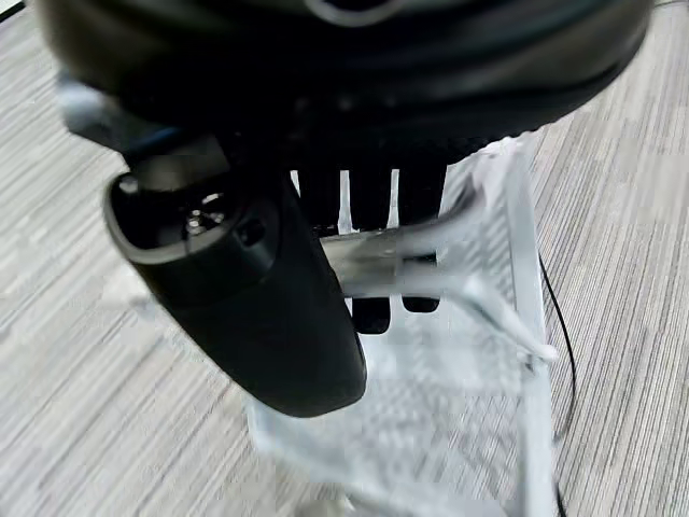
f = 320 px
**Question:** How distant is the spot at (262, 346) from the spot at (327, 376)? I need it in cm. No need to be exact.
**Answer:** 2 cm.

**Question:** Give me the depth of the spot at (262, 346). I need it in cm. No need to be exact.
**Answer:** 7 cm.

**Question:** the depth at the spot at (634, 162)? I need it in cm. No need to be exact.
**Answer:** 76 cm.

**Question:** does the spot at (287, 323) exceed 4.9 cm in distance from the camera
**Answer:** Yes.

